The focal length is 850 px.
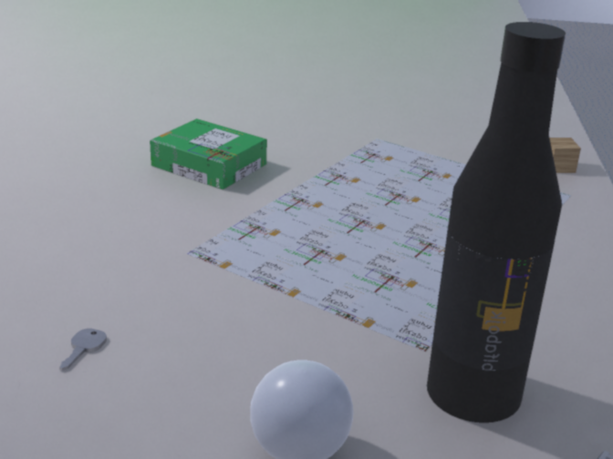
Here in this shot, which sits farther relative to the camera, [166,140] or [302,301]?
[166,140]

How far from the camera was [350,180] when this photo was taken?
792 mm

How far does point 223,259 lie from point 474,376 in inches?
9.57

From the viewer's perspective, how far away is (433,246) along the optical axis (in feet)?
2.27

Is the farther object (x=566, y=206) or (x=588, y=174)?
(x=588, y=174)

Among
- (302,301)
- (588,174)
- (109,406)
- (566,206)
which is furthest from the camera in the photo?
(588,174)

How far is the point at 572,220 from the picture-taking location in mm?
739

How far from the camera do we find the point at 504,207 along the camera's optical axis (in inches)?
17.29

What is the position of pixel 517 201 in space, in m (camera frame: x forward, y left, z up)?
(0.438, -0.110, 0.014)

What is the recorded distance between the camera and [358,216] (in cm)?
73.1

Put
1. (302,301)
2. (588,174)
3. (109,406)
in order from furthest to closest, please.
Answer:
(588,174)
(302,301)
(109,406)

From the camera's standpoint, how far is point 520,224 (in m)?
0.44

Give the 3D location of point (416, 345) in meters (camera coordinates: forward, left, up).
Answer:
(0.572, -0.074, -0.079)

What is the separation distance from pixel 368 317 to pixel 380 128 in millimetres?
355

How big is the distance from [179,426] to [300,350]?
10.3 cm

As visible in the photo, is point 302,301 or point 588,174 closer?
point 302,301

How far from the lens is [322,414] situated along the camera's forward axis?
0.44 meters

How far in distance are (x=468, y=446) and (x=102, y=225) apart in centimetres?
36.0

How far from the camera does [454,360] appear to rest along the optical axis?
1.619 ft

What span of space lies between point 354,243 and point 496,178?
0.854 ft

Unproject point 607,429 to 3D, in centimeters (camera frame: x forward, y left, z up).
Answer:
(50.5, -18.1, -12.1)

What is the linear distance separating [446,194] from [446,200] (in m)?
0.01

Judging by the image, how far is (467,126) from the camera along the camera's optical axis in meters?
0.93
